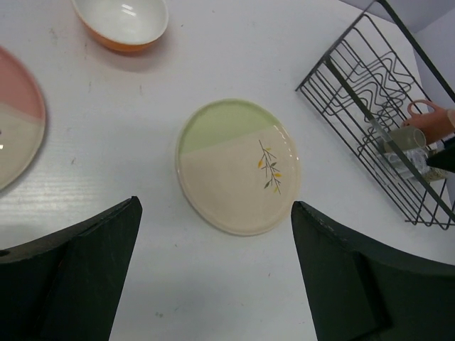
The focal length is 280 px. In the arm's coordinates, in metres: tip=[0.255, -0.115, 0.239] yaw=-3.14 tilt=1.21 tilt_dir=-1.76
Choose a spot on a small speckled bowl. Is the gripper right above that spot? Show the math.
Small speckled bowl: at (124, 25)
Spot straight below the gripper: (139, 231)
Offset right in the image ≈ -0.053 m
Offset up in the image ≈ 0.279 m
Image right, in the arm's axes = (cos(yaw), sin(yaw)) = (cos(-3.14), sin(-3.14)) = (-1.000, -0.002)
Image up, in the arm's axes = (-sin(yaw), cos(yaw)) = (0.002, -1.000)
Move = offset right · image right + offset up · image up = -0.053 · (-1.000, -0.002) + 0.279 · (0.002, -1.000) = (0.054, -0.279) m
Target = tip + move = (0.255, -0.115) + (0.054, -0.279) = (0.309, -0.394) m
Length of the move = √(0.054² + (-0.279)²) = 0.284 m
Lined up (within 0.02 m)? 0.284 ≥ 0.02, so no
